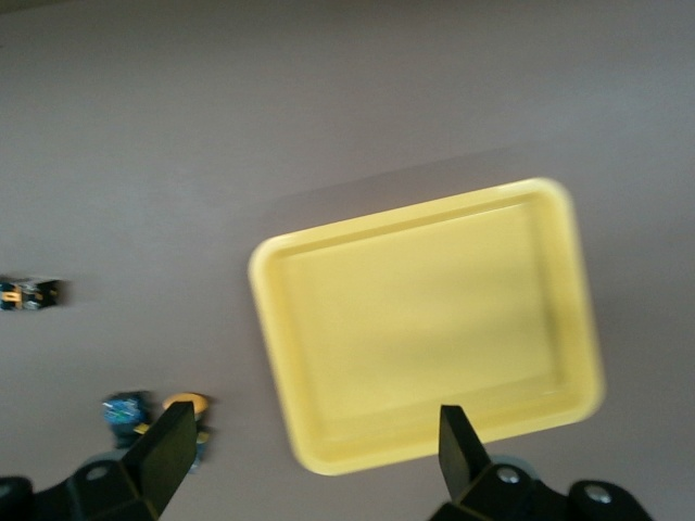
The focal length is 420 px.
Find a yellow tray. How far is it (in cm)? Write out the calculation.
Location: (404, 312)
Edge pixels: (271, 363), (586, 292)
Span in pixels = sqrt((586 - 271)**2 + (363 - 292)**2) = 323 px
Actual span ~ 33.4 cm
Distance = focal length * actual span / span in pixels = 420 * 33.4 / 323 = 43.4 cm
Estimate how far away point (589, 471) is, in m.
0.477
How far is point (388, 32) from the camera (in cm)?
43.7
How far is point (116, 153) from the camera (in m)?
0.449
